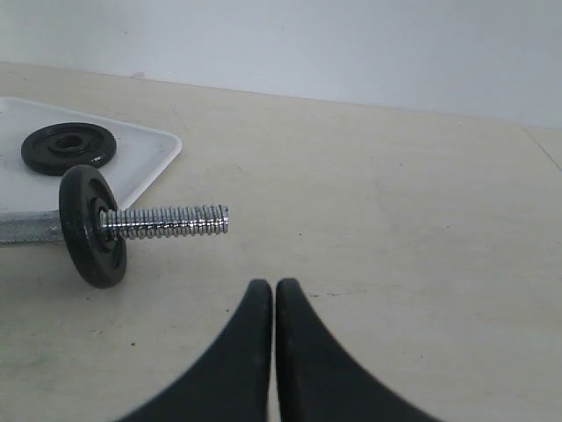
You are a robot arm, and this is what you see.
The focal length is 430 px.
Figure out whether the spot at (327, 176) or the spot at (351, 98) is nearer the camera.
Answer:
the spot at (327, 176)
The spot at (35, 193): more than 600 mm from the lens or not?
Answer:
no
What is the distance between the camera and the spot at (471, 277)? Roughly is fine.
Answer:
about 380 mm
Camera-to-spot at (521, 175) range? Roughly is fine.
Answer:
about 536 mm
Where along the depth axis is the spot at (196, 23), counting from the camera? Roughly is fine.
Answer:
about 601 mm
